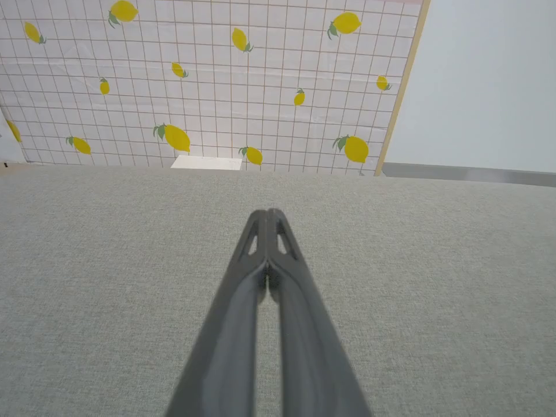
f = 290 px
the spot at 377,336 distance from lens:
23.2 cm
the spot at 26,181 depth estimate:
39.1 cm
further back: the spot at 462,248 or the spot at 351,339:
the spot at 462,248
